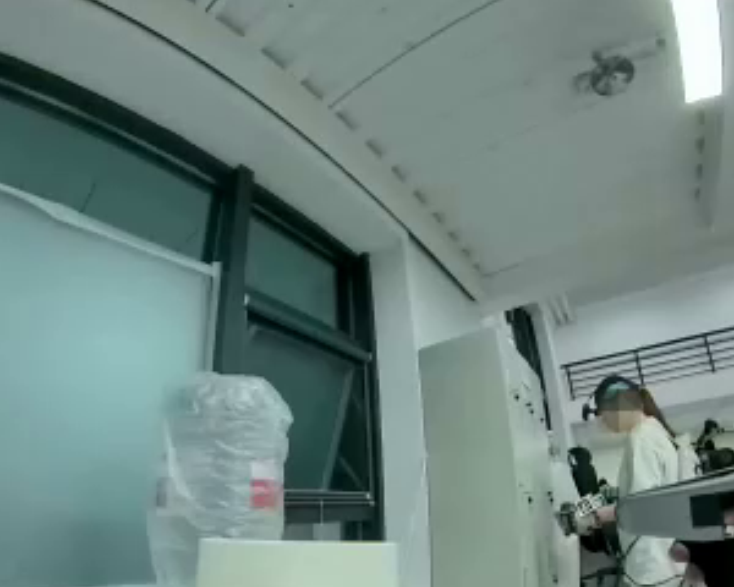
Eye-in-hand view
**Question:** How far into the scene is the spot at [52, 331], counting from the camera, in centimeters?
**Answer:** 90.3 centimeters

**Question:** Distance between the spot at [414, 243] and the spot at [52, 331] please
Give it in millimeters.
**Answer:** 2074 millimeters

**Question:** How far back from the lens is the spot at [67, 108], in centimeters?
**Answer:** 127.8 centimeters

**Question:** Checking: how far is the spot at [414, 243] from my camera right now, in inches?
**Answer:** 98.8 inches

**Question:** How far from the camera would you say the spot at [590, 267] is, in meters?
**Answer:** 2.828 meters

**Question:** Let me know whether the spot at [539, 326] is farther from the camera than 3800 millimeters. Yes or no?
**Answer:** Yes

